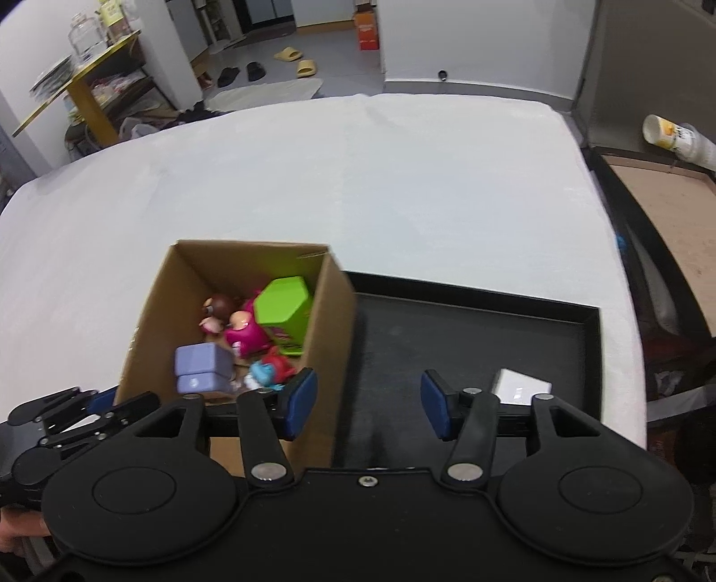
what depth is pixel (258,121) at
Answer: 54.3 cm
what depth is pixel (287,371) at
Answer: 27.9 cm
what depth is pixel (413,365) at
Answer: 29.2 cm
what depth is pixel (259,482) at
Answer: 5.3 cm
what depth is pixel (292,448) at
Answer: 16.9 cm
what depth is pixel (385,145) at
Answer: 45.1 cm
